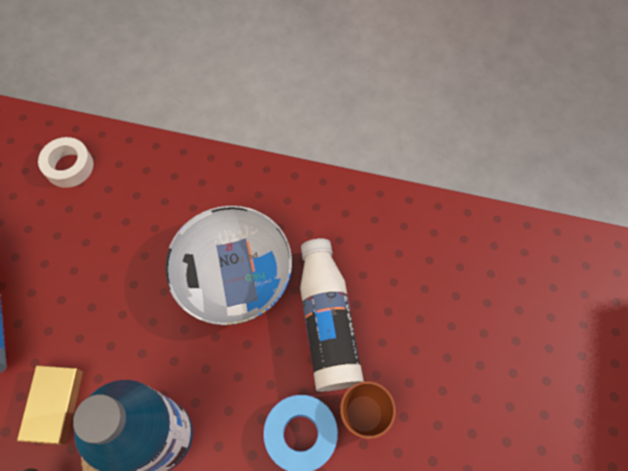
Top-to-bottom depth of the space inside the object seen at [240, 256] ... 3.6 cm
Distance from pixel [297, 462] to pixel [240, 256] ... 20.9 cm
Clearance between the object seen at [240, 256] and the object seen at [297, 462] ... 7.9 cm
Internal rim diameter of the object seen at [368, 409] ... 4.5 cm
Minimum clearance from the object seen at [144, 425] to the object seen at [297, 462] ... 6.6 cm
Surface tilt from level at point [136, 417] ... 59°
